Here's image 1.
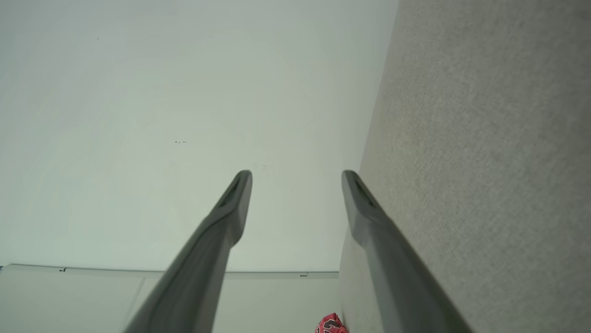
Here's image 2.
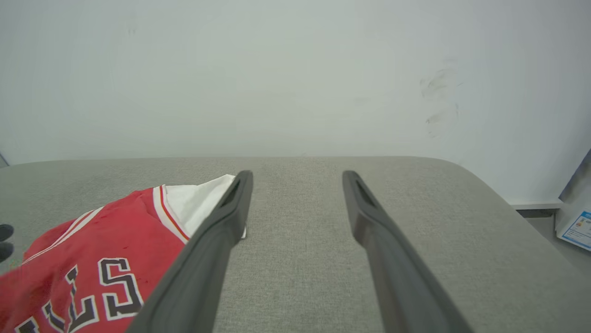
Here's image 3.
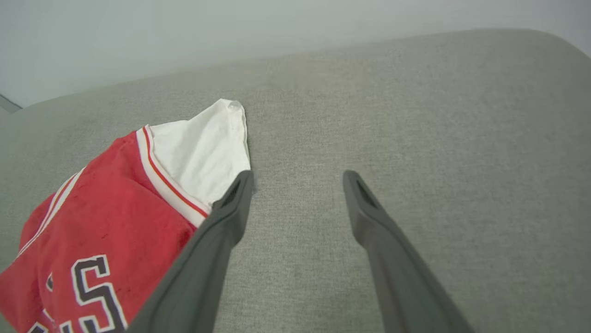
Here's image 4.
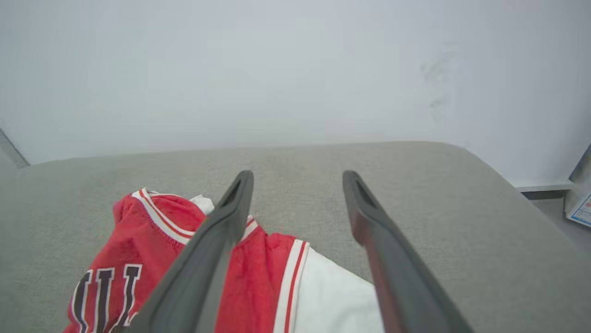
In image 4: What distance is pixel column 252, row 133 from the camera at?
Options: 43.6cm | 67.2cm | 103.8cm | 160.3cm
67.2cm
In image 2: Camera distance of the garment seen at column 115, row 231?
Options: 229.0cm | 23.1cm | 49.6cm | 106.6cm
23.1cm
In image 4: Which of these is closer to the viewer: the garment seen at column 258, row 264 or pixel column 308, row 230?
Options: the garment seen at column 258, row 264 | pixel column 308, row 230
the garment seen at column 258, row 264
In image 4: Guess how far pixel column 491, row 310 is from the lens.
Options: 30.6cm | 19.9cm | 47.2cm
19.9cm
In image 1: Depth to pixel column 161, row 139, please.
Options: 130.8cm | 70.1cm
70.1cm
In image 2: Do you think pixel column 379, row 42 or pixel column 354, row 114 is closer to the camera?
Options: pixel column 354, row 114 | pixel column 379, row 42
pixel column 379, row 42
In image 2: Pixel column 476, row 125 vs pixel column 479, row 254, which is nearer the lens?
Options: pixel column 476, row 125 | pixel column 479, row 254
pixel column 479, row 254
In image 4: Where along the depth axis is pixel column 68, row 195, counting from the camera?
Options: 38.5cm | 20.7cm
38.5cm
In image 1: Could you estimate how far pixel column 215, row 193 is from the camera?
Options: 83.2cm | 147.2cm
83.2cm
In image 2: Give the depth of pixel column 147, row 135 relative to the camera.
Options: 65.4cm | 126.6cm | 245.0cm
65.4cm
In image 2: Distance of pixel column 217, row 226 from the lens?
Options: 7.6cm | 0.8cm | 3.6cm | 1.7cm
7.6cm
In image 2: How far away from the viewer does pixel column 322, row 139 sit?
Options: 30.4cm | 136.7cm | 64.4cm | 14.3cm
64.4cm
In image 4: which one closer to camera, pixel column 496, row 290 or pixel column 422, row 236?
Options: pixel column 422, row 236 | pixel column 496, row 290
pixel column 496, row 290
